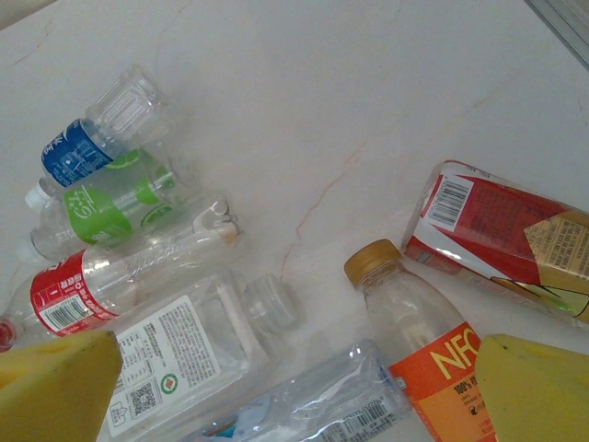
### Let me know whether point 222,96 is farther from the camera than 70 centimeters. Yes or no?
No.

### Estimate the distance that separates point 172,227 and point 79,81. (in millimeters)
Straight line: 253 millimeters.

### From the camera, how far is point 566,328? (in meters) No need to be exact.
I'd estimate 0.25 meters.

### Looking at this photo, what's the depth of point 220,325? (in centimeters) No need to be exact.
Depth: 24 centimeters.

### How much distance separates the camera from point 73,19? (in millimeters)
It's about 438 millimeters away.

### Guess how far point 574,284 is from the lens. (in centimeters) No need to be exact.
Depth: 20 centimeters.

